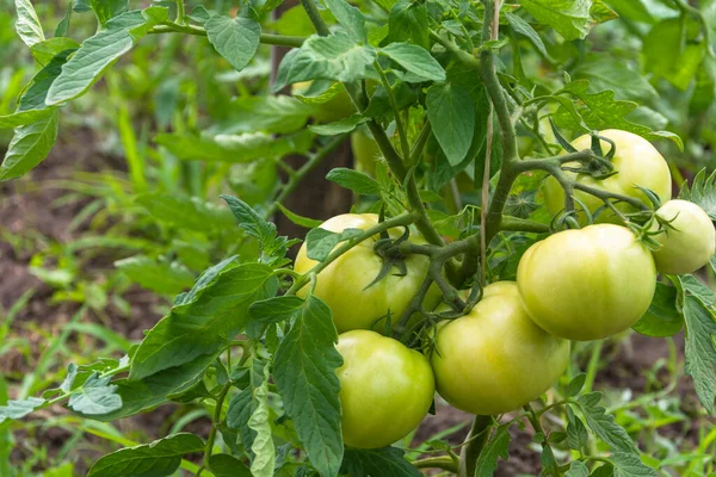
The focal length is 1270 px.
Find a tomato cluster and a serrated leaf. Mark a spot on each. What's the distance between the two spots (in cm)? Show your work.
Tomato cluster: pixel (506, 310), depth ≈ 62.6 cm
Serrated leaf: pixel (203, 318), depth ≈ 61.4 cm
Offset across the image ≈ 14.8 cm
Depth offset = 62.6 − 61.4 = 1.2 cm
Straight-line distance = √(offset across the image² + depth offset²) = √(14.8² + 1.2²) = 14.8 cm
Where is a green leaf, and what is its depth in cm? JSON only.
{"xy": [234, 146], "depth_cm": 95.5}
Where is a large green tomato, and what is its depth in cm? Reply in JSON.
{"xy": [360, 274], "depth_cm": 65.3}
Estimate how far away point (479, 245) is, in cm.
66.8
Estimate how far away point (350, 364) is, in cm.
62.4
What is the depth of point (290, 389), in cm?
60.4
